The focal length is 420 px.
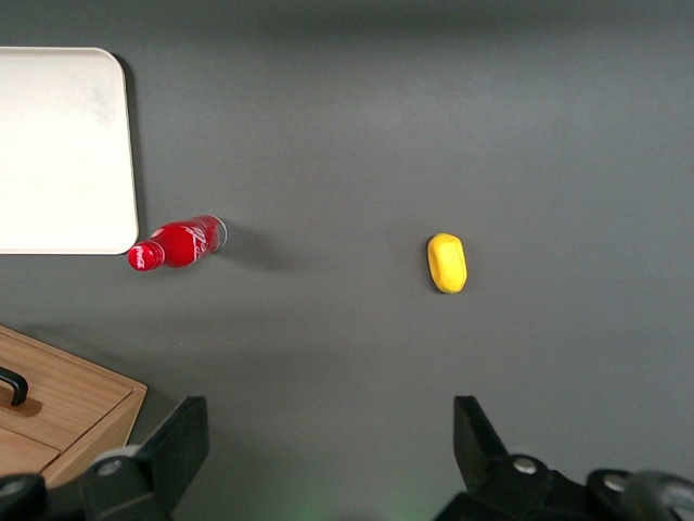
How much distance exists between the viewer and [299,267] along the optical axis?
592 millimetres

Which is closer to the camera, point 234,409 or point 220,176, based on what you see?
point 220,176

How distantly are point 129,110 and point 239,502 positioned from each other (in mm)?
608

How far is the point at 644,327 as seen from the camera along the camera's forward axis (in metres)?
0.612

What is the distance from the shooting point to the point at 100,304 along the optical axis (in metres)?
0.601

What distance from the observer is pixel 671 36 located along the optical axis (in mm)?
539

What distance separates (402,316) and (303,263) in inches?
6.40

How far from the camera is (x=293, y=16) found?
0.531 m

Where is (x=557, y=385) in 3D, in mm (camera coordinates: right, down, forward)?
(311, 189, 628)

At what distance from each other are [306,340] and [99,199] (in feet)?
1.144

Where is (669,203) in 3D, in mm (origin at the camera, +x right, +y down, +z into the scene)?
(444, -80, 578)

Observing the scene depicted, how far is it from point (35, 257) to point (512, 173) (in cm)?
67.9

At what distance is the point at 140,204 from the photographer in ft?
1.886

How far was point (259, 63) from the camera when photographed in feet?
1.777

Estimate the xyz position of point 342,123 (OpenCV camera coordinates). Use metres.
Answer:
(-0.013, -0.183, 0.556)

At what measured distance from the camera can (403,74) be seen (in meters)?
0.545

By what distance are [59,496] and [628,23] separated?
2.330 ft

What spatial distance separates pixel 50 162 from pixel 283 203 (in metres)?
0.322

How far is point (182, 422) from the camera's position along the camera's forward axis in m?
0.120

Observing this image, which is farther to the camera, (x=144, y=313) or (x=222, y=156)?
(x=144, y=313)

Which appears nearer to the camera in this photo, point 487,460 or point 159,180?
point 487,460
